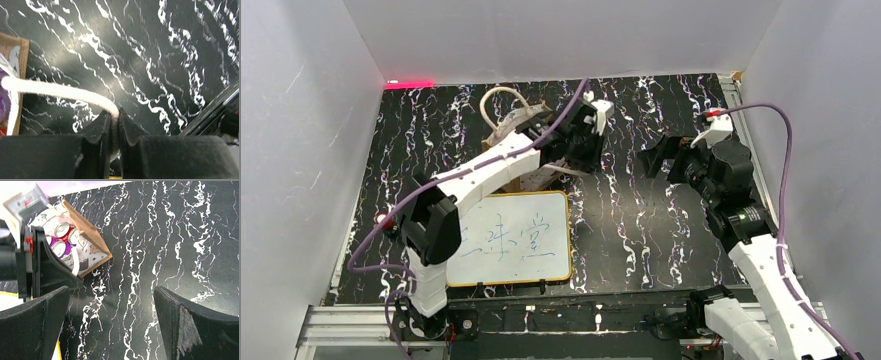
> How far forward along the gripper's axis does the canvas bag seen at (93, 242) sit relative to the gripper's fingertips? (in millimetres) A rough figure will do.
206mm
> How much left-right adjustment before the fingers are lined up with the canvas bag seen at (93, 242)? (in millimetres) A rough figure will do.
left by 52mm
